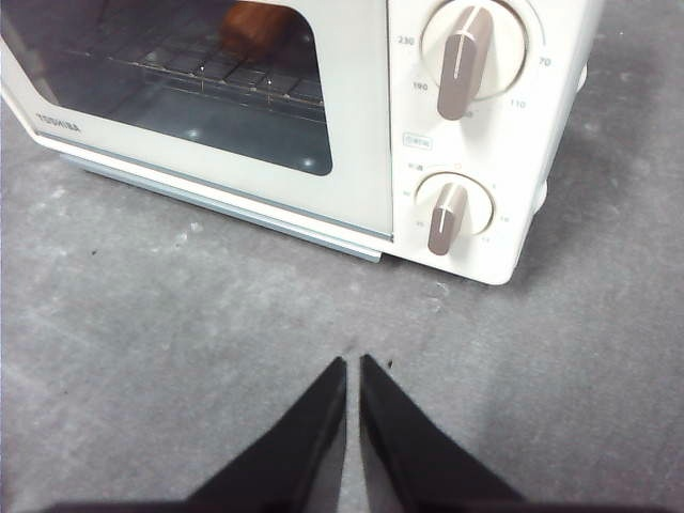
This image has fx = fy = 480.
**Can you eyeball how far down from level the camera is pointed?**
approx. 50 degrees

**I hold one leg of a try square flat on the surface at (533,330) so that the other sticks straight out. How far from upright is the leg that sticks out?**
approx. 0 degrees

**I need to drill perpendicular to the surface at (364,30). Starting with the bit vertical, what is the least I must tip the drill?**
approx. 85 degrees

